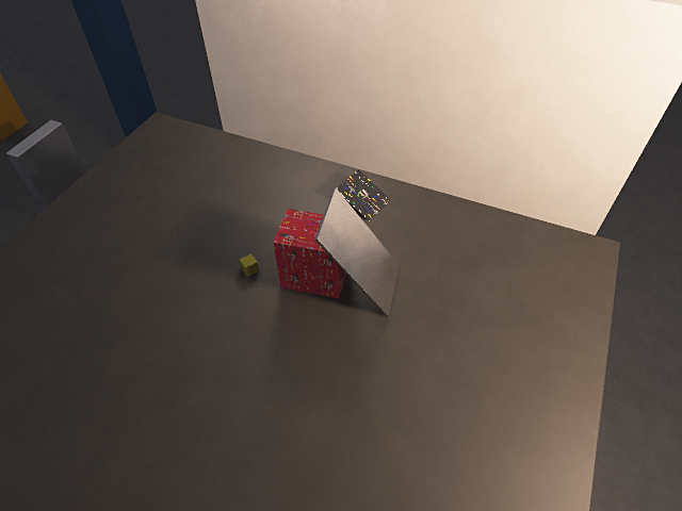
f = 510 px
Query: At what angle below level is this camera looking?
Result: 50°.
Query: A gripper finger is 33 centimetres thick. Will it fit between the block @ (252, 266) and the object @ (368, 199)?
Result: No.
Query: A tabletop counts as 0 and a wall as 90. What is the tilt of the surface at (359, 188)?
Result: 23°.
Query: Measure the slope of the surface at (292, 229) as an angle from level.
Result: 0°.
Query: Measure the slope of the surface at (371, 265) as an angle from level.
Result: 54°.
